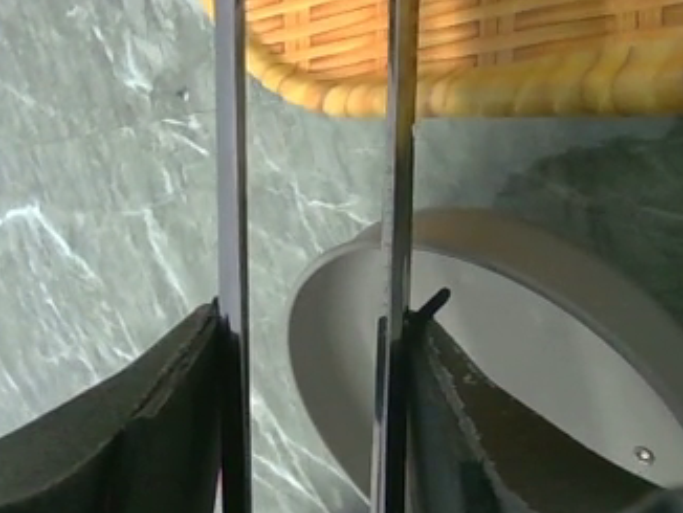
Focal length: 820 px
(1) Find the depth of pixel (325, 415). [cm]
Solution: 22.6 cm
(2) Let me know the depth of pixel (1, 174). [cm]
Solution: 47.7 cm
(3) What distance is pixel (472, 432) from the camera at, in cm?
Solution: 8.9 cm
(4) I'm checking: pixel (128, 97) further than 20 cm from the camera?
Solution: Yes
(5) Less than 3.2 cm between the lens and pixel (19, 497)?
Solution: No
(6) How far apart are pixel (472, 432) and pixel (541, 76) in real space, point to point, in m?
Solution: 0.089 m
